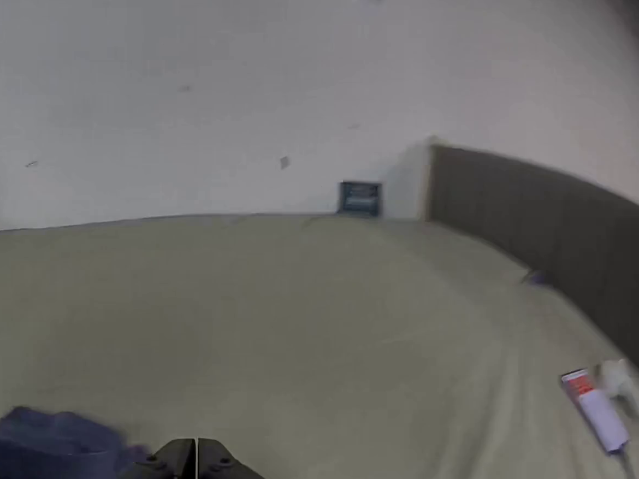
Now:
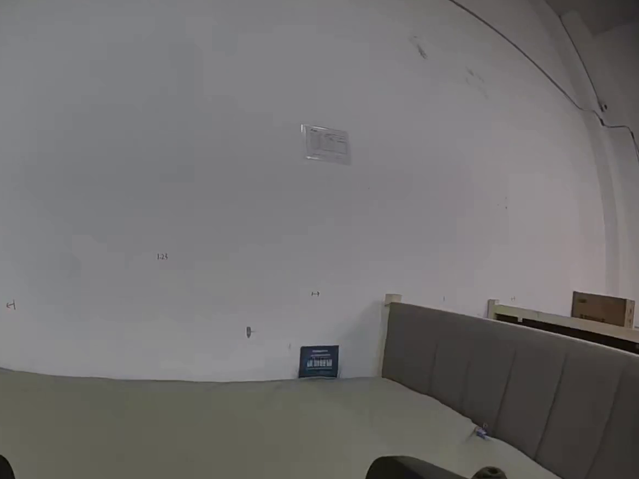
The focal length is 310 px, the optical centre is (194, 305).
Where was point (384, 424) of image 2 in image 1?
[431, 255]
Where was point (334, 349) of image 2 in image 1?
[376, 187]
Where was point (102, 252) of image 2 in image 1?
[122, 91]
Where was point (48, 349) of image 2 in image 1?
[75, 199]
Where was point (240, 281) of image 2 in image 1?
[273, 109]
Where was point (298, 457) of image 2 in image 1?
[342, 270]
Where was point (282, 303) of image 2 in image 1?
[319, 134]
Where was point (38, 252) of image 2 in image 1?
[54, 104]
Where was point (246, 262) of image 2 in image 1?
[277, 90]
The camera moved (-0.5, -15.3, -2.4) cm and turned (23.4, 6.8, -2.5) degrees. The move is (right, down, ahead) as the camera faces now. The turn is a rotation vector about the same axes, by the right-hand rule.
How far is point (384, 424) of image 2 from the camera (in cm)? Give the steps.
Match in image 1: (431, 255)
Lens distortion: too large to triangulate
Depth by eye ≈ 70.9 cm
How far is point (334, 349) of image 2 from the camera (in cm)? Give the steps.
Match in image 1: (376, 187)
Lens distortion: too large to triangulate
Depth by eye ≈ 120.4 cm
